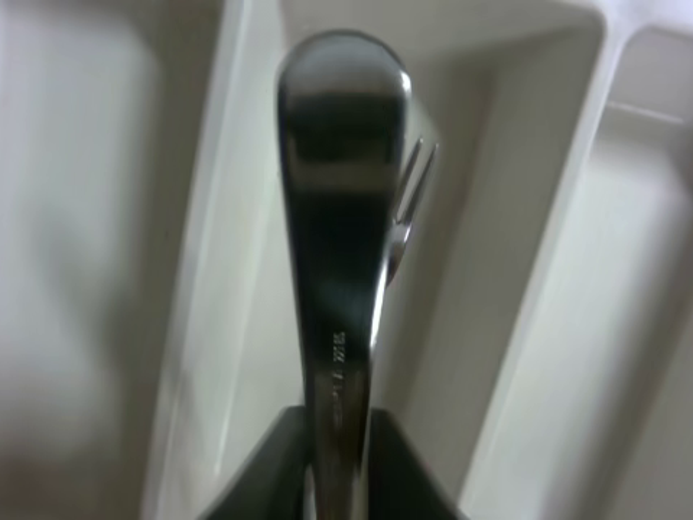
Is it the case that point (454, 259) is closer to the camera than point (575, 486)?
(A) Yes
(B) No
(A)
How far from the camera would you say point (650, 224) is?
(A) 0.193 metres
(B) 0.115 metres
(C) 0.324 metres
(A)
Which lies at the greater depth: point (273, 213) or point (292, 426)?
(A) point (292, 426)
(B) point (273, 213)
(B)
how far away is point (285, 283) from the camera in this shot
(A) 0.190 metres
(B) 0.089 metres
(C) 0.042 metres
(A)
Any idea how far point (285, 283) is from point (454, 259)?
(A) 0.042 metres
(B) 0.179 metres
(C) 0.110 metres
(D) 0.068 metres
(D)
